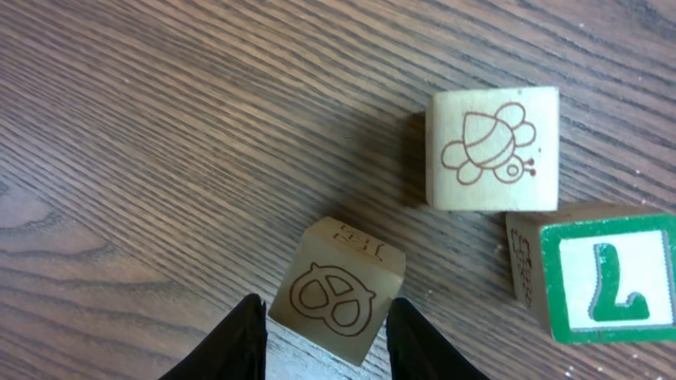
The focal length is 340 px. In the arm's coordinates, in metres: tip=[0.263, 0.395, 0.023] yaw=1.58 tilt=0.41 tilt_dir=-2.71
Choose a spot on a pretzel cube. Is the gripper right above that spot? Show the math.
Pretzel cube: at (337, 290)
Spot straight below the gripper: (334, 314)
Offset right in the picture ≈ 0.001 m
Offset up in the picture ≈ 0.008 m
Picture right, in the arm's axes = (cos(yaw), sin(yaw)) = (cos(1.58), sin(1.58)) = (-0.009, 1.000)
Picture up, in the arm's axes = (-sin(yaw), cos(yaw)) = (-1.000, -0.009)
Move = offset right × picture right + offset up × picture up = 0.001 × (-0.009, 1.000) + 0.008 × (-1.000, -0.009) = (-0.008, 0.001) m
Target = tip + move = (0.263, 0.395) + (-0.008, 0.001) = (0.255, 0.396) m
Distance to move = √((-0.008)² + 0.001²) = 0.008 m
Lined up (within 0.02 m)? 0.008 < 0.02, so yes
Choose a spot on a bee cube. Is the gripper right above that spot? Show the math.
Bee cube: at (493, 126)
Spot straight below the gripper: (334, 314)
Offset right in the picture ≈ 0.038 m
Offset up in the picture ≈ 0.051 m
Picture right, in the arm's axes = (cos(yaw), sin(yaw)) = (cos(1.58), sin(1.58)) = (-0.009, 1.000)
Picture up, in the arm's axes = (-sin(yaw), cos(yaw)) = (-1.000, -0.009)
Move = offset right × picture right + offset up × picture up = 0.038 × (-0.009, 1.000) + 0.051 × (-1.000, -0.009) = (-0.051, 0.038) m
Target = tip + move = (0.263, 0.395) + (-0.051, 0.038) = (0.212, 0.433) m
Distance to move = √((-0.051)² + 0.038²) = 0.064 m
Lined up (within 0.02 m)? 0.064 ≥ 0.02, so no
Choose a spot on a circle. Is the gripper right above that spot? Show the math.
Circle: at (513, 171)
Spot straight below the gripper: (334, 314)
Offset right in the picture ≈ 0.043 m
Offset up in the picture ≈ 0.040 m
Picture right, in the arm's axes = (cos(yaw), sin(yaw)) = (cos(1.58), sin(1.58)) = (-0.009, 1.000)
Picture up, in the arm's axes = (-sin(yaw), cos(yaw)) = (-1.000, -0.009)
Move = offset right × picture right + offset up × picture up = 0.043 × (-0.009, 1.000) + 0.040 × (-1.000, -0.009) = (-0.040, 0.043) m
Target = tip + move = (0.263, 0.395) + (-0.040, 0.043) = (0.223, 0.438) m
Distance to move = √((-0.040)² + 0.043²) = 0.059 m
Lined up (within 0.02 m)? 0.059 ≥ 0.02, so no
